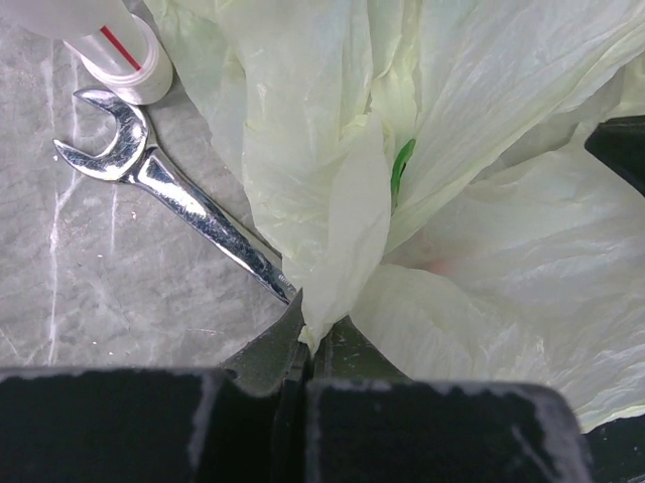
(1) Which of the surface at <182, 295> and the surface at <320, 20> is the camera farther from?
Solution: The surface at <182, 295>.
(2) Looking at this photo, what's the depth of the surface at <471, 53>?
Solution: 5.3 in.
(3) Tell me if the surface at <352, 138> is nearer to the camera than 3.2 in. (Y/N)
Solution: N.
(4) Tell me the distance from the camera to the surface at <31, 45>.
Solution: 9.2 in.
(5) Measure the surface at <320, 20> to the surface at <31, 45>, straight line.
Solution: 7.1 in.
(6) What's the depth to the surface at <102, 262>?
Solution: 9.8 in.
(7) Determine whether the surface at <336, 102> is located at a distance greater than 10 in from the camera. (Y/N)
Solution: N.
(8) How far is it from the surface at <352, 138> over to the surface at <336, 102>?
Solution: 0.5 in.
